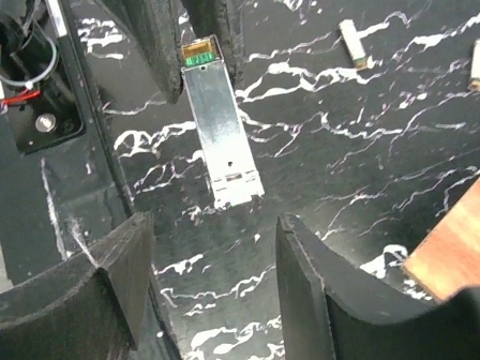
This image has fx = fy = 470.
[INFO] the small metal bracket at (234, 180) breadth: 0.5 inches
